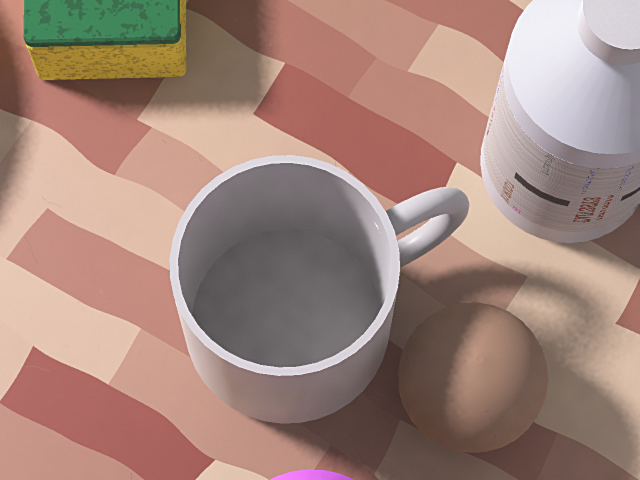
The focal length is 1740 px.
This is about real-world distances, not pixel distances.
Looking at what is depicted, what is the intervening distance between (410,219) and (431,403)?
0.224ft

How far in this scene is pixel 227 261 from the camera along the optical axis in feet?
2.297

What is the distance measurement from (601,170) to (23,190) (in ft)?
0.783

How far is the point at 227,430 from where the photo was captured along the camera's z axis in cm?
68.3

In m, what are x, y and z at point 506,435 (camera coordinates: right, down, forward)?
(0.069, 0.072, 0.645)

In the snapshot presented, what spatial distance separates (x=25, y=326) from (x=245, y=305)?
0.088 meters

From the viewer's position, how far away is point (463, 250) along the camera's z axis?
2.317 ft

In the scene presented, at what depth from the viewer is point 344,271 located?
2.294 ft

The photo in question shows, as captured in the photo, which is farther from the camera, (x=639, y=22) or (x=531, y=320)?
(x=531, y=320)

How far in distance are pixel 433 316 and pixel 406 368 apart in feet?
0.074

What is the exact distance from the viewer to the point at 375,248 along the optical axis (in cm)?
66.0

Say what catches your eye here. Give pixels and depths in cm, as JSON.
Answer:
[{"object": "mug", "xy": [296, 282], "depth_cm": 69.8}]

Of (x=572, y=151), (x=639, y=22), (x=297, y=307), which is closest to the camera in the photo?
(x=639, y=22)

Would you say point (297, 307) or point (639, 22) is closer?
point (639, 22)

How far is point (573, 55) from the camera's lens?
595 millimetres

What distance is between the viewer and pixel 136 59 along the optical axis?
2.323 feet

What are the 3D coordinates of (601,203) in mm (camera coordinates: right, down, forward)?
(107, -14, 661)

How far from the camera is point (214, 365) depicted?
0.630m
